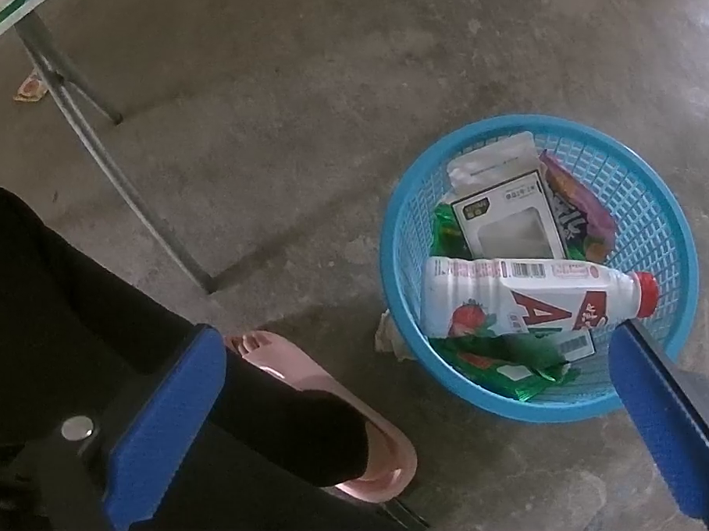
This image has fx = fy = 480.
Prompt: Drag the red cap at pixel x=648, y=285 horizontally toward the nearest side edge of the frame. Which of its sides is at the back, right or left?
Response: Left

Prompt: Suppose the red cap at pixel x=648, y=285 is moved to where the pink slipper now sits. Which way does it go in the image, left or right?
Response: Left

Prompt: If this image were split down the middle into two tiles, which tile would lack the white plastic bottle at pixel x=470, y=296, right or left?
Response: Left

